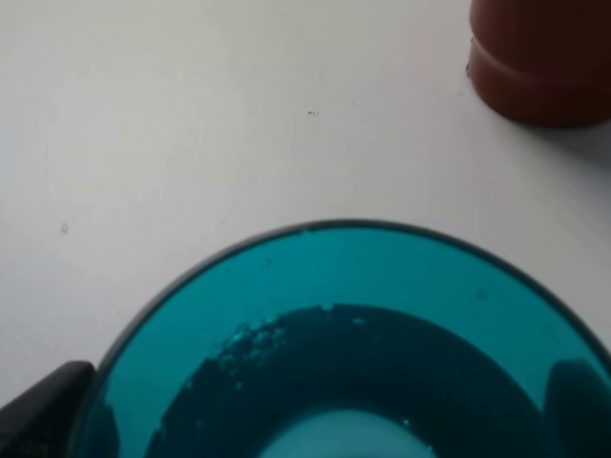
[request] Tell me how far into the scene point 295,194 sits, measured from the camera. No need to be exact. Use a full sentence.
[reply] Point 295,194 sits 9 inches from the camera.
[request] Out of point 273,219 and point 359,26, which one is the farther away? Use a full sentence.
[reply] For point 273,219 versus point 359,26, the deeper object is point 359,26.
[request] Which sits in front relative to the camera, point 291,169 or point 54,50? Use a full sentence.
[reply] Between point 291,169 and point 54,50, the one more in the foreground is point 291,169.
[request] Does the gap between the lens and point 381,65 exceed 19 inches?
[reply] no
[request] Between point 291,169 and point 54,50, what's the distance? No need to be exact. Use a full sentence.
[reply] Taking depth into account, point 291,169 and point 54,50 are 5 inches apart.
